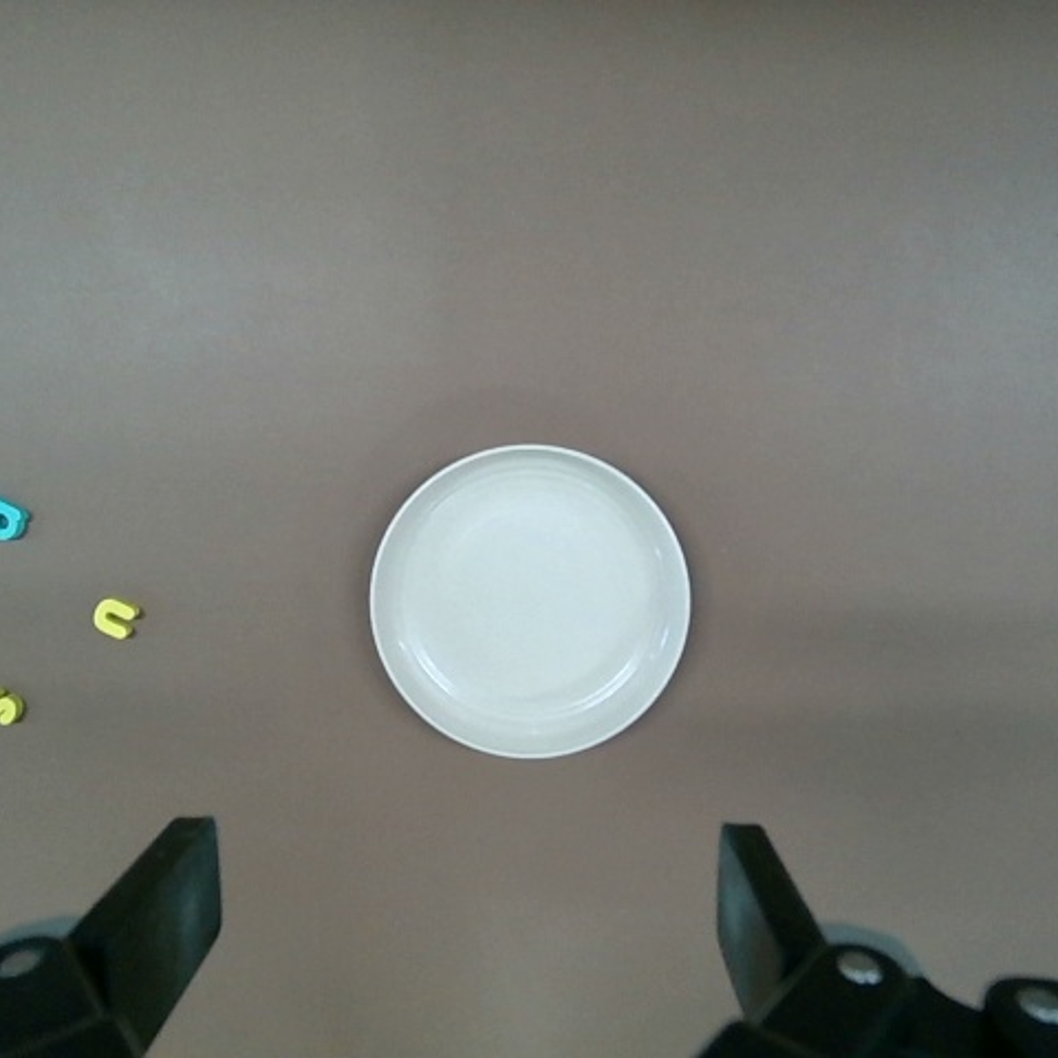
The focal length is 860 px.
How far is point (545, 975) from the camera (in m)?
0.584
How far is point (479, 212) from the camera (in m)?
0.521
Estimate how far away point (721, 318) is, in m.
0.526
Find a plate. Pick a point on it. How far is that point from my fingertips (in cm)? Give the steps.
Where the fingertips would meet: at (476, 843), depth: about 16.4 cm
Plate: at (530, 583), depth: about 54.5 cm
Forward = object depth - fingertip depth = 54.5 - 16.4 = 38.1 cm
Right of the fingertips: about 0.9 cm
Down from the fingertips: about -2.8 cm
Distance = sqrt(forward^2 + right^2 + down^2) = sqrt(38.1^2 + 0.9^2 + (-2.8)^2) = 38.2 cm
